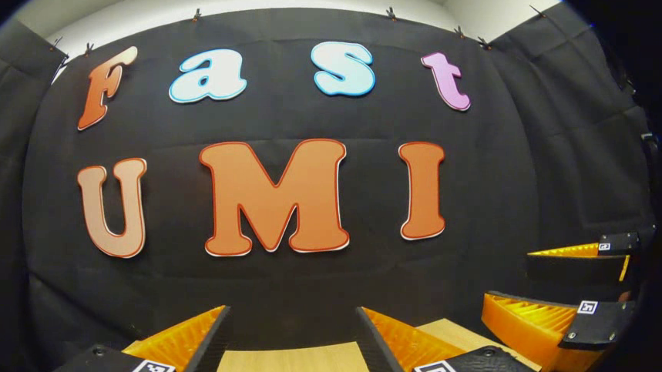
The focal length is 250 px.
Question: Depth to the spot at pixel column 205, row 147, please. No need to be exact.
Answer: Approximately 493 mm

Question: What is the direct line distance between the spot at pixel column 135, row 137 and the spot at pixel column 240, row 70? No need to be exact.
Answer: Approximately 329 mm

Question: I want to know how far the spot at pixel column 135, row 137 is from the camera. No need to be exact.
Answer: Approximately 454 mm

